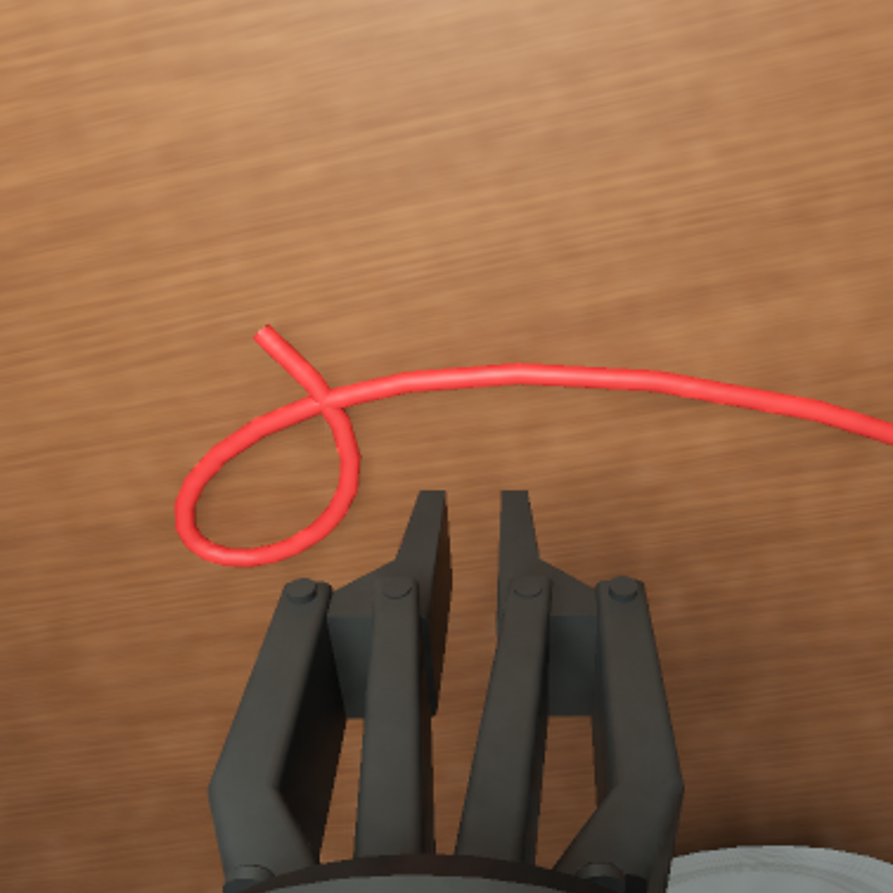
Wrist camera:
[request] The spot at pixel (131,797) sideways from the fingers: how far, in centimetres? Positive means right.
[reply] -16
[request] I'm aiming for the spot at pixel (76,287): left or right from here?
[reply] left
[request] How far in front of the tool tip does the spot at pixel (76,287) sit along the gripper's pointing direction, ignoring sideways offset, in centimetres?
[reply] 9
